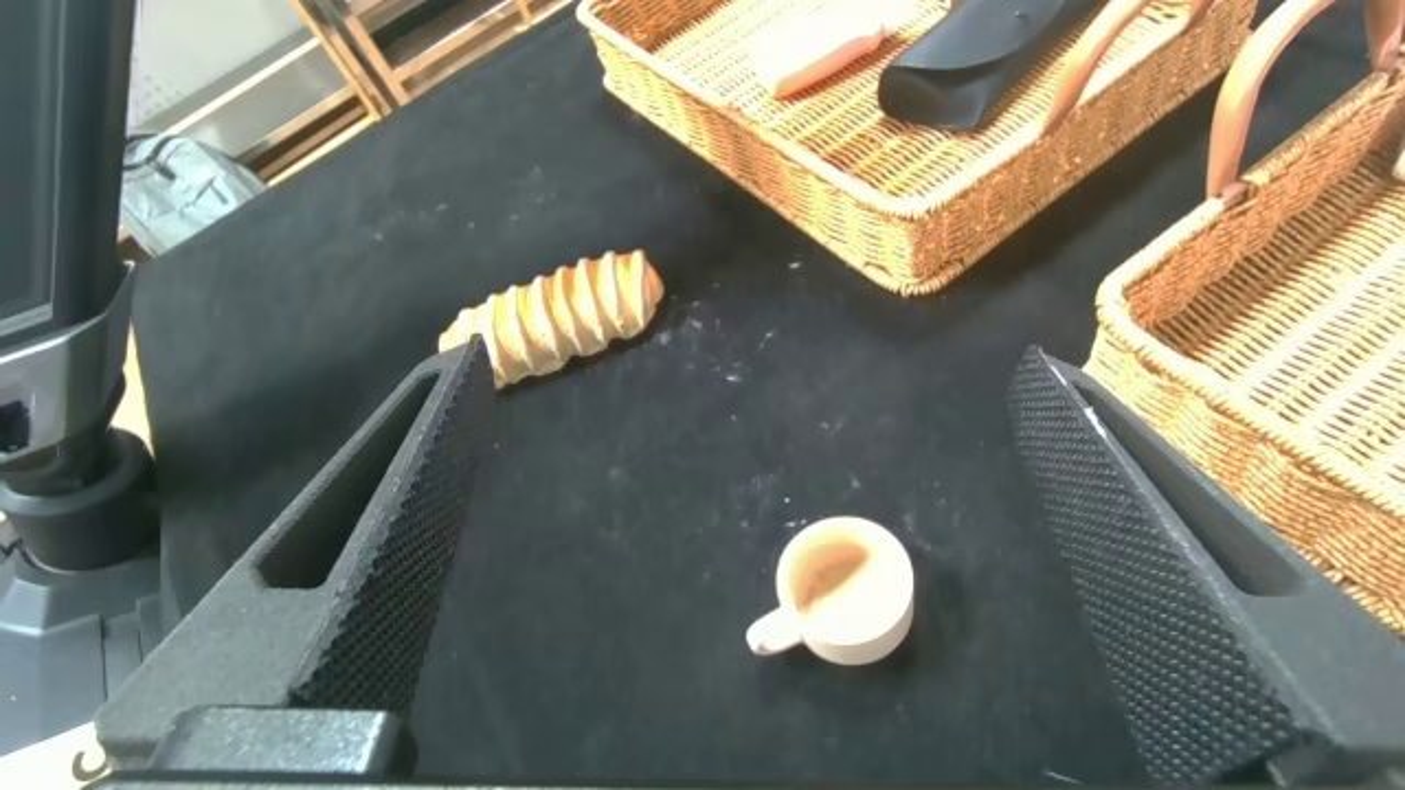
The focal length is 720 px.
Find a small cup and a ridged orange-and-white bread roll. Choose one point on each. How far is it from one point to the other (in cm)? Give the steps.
Small cup: pixel (846, 562), depth ≈ 32.4 cm
Ridged orange-and-white bread roll: pixel (554, 319), depth ≈ 43.9 cm
Gap across the image ≈ 19.9 cm
Depth gap = 43.9 - 32.4 = 11.5 cm
Straight-line distance = √(gap across the image² + depth gap²) = √(19.9² + 11.5²) = 23.0 cm
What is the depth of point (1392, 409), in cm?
30.8
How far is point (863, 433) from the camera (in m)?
0.37
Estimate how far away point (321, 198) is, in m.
0.66
